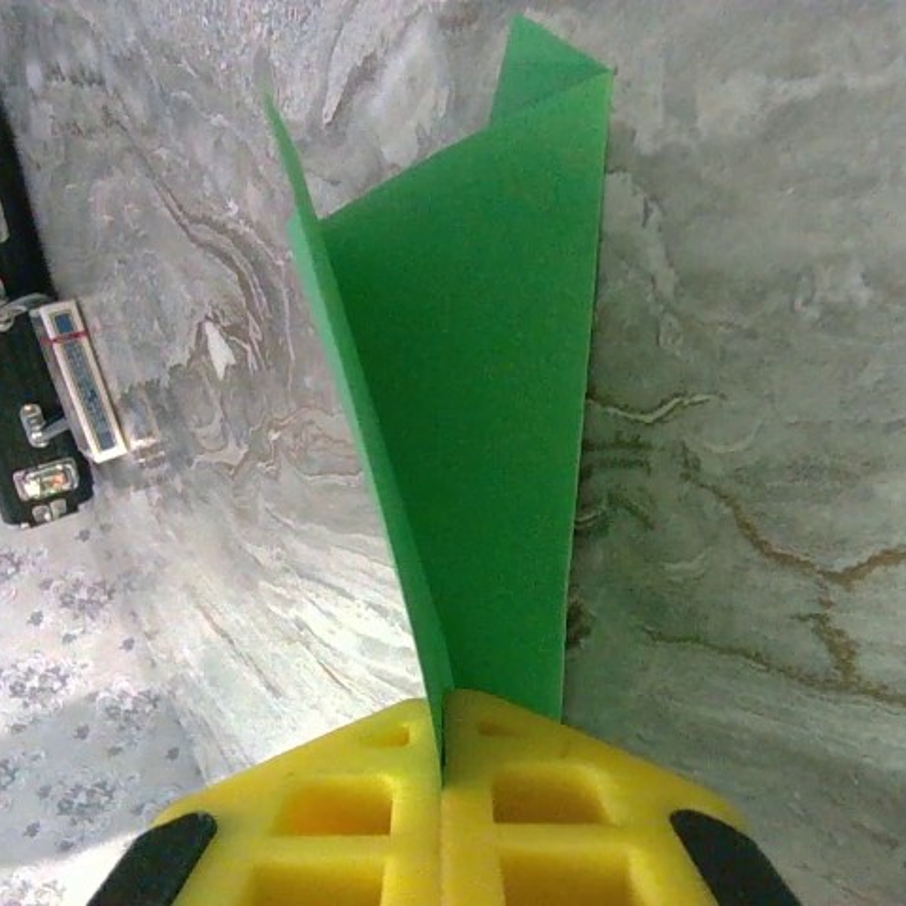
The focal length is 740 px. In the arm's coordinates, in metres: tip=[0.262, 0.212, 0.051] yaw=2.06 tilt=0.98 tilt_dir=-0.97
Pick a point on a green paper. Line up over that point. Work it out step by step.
Green paper: pixel (452, 282)
Going straight down, the gripper lands at: (641, 616)
Gap right in the image ≈ -0.034 m
Gap up in the image ≈ 0.044 m
Image right, in the arm's axes = (cos(yaw), sin(yaw)) = (cos(2.06), sin(2.06)) = (-0.470, 0.883)
Image up, in the arm's axes = (-sin(yaw), cos(yaw)) = (-0.883, -0.470)
Move = gap right × image right + gap up × image up = -0.034 × (-0.470, 0.883) + 0.044 × (-0.883, -0.470) = (-0.023, -0.051) m
Target = tip + move = (0.262, 0.212) + (-0.023, -0.051) = (0.239, 0.161) m
Distance to move = √((-0.023)² + (-0.051)²) = 0.056 m
Lined up to begin with (within 0.02 m)? 0.056 ≥ 0.02, so no
